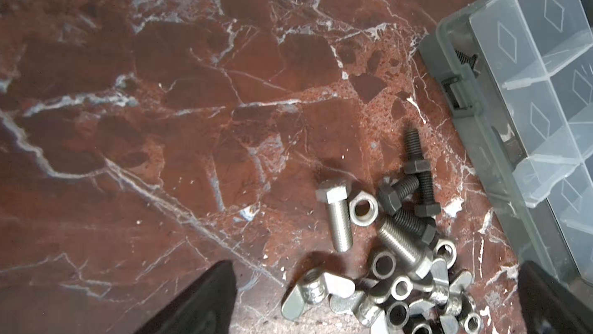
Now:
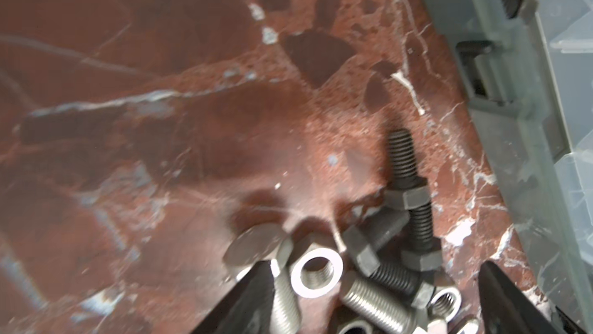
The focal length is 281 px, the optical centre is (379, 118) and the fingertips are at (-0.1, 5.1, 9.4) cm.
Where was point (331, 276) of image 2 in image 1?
[371, 214]
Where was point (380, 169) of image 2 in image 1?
[400, 154]
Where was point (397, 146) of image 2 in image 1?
[409, 136]
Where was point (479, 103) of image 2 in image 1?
[456, 113]
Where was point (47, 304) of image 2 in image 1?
[224, 208]
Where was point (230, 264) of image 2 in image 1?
[313, 201]
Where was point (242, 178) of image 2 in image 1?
[325, 150]
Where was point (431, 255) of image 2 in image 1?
[433, 206]
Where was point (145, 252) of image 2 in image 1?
[273, 186]
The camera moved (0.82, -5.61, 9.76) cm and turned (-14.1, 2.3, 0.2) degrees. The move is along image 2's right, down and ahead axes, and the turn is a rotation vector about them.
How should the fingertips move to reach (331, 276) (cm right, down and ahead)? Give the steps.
Same point in image 1: (371, 214)
Lens distortion: small
Corrected for the turn = (371, 214) rotated by (14.1, -2.3, -0.2) degrees = (361, 142)
Disparity in y = 142 − 276 = -134 px
Pixels from centre = 142 − 118 = 24 px
Depth = (focal length × move down − pixels from centre × move ahead) ÷ disparity = (281 × (-5.61) − 24 × 9.76) ÷ (-134) = (-1576.41 − 234.24) ÷ (-134) = -1810.65 ÷ (-134) = 13.5 cm
Right of the camera ≈ -2.3 cm
Down from the camera ≈ 7.1 cm
Offset = (right, down, depth) − fingertips = (-2.3, 7.1, 13.5) − (-0.1, 5.1, 9.4) = (-2.2, 2.0, 4.1) cm
Between the fingers? no
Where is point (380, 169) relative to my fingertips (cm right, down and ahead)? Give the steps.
Same point in image 1: (400, 154)
Lens distortion: small
Corrected for the turn = (400, 154) rotated by (14.1, -2.3, -0.2) degrees = (389, 84)
Disparity in y = 84 − 169 = -85 px
Pixels from centre = 84 − 118 = -34 px
Depth = (focal length × move down − pixels from centre × move ahead) ÷ disparity = (281 × (-5.61) − (-34) × 9.76) ÷ (-85) = (-1576.41 − (-331.84)) ÷ (-85) = -1244.57 ÷ (-85) = 14.6 cm
Right of the camera ≈ 0.1 cm
Down from the camera ≈ 2.5 cm
Offset = (right, down, depth) − fingertips = (0.1, 2.5, 14.6) − (-0.1, 5.1, 9.4) = (0.2, -2.6, 5.2) cm
Between the fingers? no
